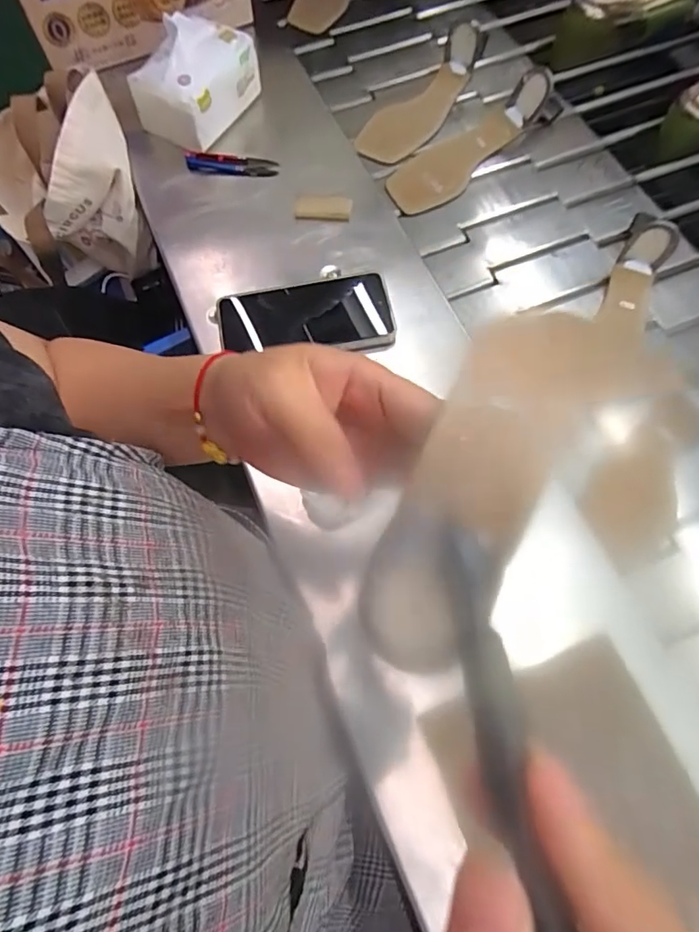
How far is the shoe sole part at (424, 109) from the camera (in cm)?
67.7
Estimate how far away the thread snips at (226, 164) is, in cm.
60.1
